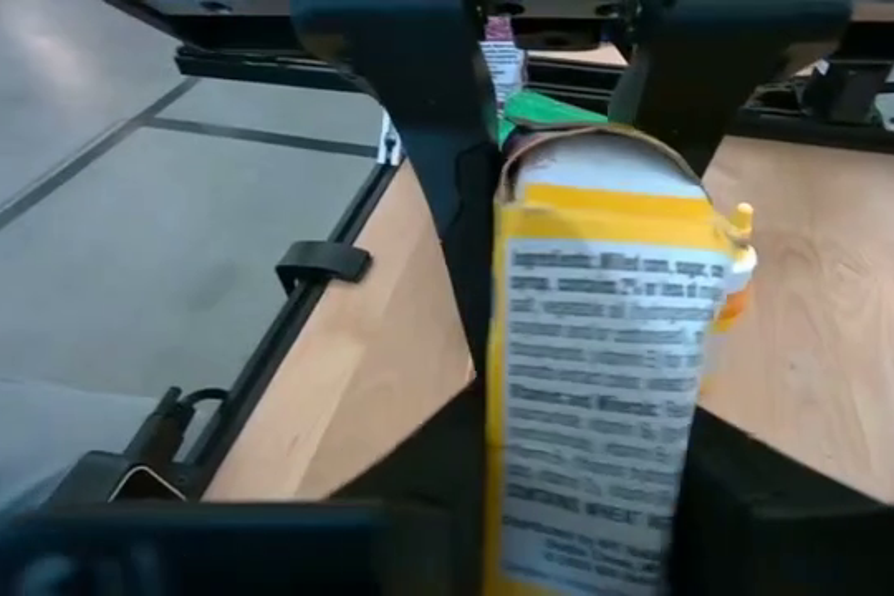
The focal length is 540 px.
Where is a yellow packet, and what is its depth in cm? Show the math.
Location: (618, 247)
Endpoints: (488, 357), (703, 367)
Span in the image = √((703 - 488)² + (367 - 357)²) = 215 px
Actual span ≈ 2.9 cm
Depth = focal length × actual span / span in the image = 540 × 2.9 / 215 = 7.3 cm
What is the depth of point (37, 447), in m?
0.52
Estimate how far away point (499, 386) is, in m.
0.08
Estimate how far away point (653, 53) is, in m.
0.08
